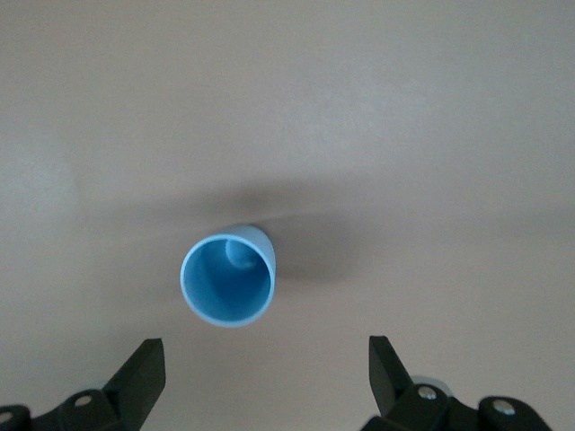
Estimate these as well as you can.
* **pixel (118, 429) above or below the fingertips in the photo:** below
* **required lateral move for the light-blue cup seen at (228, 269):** left
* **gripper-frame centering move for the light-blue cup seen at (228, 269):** left: 55 millimeters, then down: 25 millimeters
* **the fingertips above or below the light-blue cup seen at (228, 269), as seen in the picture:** below
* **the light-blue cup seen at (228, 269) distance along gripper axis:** 221 millimeters
